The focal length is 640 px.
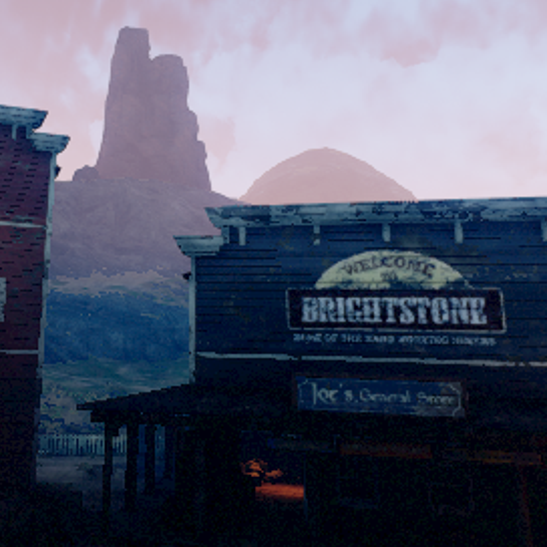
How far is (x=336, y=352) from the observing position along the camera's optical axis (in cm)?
1709

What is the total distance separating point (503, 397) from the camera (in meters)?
16.8

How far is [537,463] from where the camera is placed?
14.7m

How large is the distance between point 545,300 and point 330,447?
638 cm

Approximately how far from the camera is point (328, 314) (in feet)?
56.4

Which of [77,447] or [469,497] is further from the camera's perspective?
[77,447]

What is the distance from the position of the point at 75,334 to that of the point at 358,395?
44223 millimetres

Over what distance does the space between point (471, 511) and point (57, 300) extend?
4982cm

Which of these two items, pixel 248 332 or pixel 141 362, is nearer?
pixel 248 332

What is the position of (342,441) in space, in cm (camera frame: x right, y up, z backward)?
(129, -350, -1488)

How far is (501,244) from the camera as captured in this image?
1727 centimetres

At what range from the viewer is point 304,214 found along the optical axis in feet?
56.8

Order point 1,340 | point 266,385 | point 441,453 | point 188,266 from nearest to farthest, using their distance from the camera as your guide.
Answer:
point 441,453 < point 266,385 < point 1,340 < point 188,266

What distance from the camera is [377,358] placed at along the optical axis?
55.8ft

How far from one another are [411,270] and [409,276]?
6.3 inches

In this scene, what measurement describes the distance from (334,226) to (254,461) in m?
9.88

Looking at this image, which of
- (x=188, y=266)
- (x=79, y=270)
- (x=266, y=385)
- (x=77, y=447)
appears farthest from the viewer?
(x=188, y=266)

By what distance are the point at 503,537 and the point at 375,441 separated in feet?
12.9

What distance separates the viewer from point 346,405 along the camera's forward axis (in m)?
15.0

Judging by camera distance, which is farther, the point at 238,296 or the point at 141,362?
the point at 141,362

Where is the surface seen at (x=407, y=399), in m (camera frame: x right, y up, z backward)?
(2.62, -2.56, -14.93)

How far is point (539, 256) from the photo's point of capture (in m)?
17.2

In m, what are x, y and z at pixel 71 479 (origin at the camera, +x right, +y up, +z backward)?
(-8.55, -8.56, -26.82)
